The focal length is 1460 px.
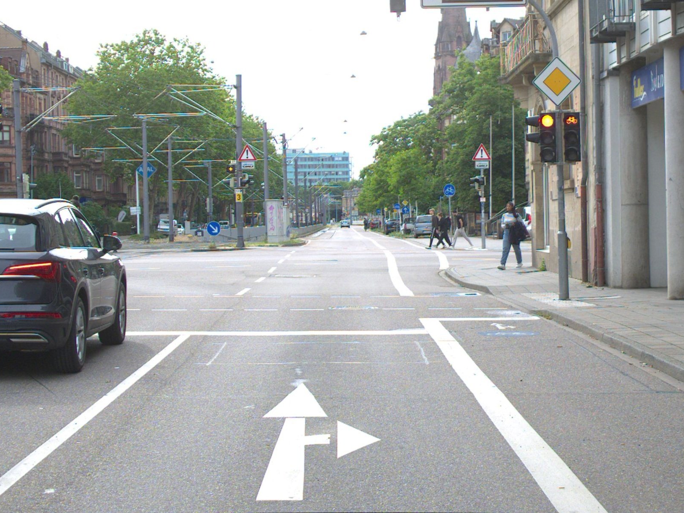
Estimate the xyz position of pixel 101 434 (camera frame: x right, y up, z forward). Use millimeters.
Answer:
(-1640, -1212, 10037)

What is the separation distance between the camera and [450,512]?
7543mm

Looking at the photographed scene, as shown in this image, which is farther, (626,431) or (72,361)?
(72,361)

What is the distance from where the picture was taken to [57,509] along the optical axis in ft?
25.0

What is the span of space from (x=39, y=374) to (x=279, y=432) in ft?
13.8

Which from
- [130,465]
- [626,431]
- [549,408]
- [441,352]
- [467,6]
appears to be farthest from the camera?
[467,6]

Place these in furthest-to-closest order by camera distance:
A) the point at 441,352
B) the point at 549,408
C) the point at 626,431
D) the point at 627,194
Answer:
1. the point at 627,194
2. the point at 441,352
3. the point at 549,408
4. the point at 626,431

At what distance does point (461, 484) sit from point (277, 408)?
3.33m

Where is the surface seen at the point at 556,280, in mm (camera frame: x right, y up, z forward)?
(4171, -469, 28467)

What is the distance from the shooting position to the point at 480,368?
554 inches

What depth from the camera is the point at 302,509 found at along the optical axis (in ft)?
24.9

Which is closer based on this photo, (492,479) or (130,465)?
(492,479)

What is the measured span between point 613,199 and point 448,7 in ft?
17.1

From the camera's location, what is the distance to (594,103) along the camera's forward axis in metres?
27.2

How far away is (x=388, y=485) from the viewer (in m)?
8.31

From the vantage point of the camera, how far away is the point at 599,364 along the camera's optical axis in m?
14.3

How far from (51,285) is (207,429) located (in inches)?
127

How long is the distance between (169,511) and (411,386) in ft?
17.8

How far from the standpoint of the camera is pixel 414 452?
9.35 metres

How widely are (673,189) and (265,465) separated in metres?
18.4

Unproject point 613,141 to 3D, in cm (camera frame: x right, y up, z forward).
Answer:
(495, 208, 2662)

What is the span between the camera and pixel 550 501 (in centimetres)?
775

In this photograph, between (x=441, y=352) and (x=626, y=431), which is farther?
(x=441, y=352)
